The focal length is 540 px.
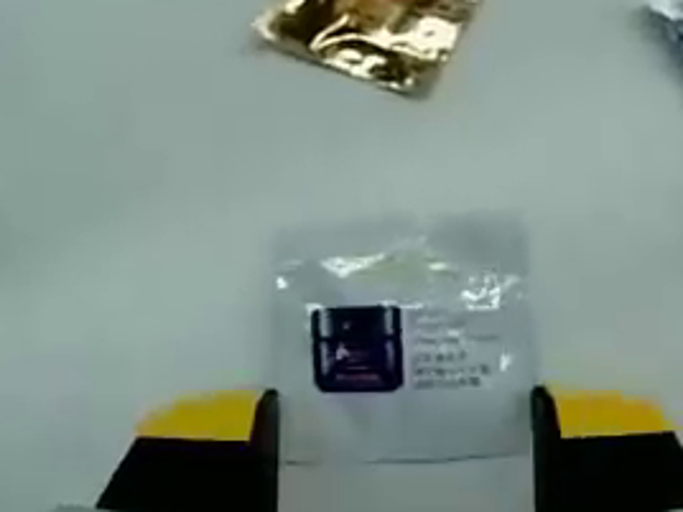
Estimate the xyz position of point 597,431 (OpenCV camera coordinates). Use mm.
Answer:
(45, 34, 88)

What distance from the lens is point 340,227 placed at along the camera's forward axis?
147mm

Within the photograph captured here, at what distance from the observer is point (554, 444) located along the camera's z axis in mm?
88

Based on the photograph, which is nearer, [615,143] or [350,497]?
[350,497]

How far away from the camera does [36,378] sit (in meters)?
0.140

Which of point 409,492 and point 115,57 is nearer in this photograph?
point 409,492

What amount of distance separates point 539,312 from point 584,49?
0.093m

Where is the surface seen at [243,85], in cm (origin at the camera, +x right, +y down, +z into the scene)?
(-3.2, -5.4, 16.6)

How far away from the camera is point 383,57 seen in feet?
0.540

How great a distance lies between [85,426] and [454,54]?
0.525 ft

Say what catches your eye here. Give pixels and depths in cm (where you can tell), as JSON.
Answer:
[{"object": "white table", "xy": [108, 19], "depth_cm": 18.2}, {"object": "flat clear sachet", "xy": [403, 334]}, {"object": "gold foil packet", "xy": [375, 11], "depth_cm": 17.1}]

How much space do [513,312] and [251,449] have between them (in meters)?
0.078

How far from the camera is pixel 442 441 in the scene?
0.417 ft

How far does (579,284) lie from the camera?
0.445 feet

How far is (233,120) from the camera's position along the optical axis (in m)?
0.161

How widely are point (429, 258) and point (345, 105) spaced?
54 millimetres

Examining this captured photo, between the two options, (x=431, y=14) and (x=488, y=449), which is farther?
(x=431, y=14)

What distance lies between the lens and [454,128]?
154 mm
